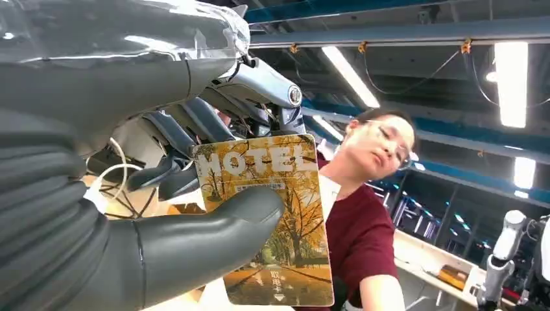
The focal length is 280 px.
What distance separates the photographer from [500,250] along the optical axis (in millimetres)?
1489

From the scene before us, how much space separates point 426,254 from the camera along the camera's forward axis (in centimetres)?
247.0

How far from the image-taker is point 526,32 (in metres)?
1.790

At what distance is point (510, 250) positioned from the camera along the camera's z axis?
146.5cm
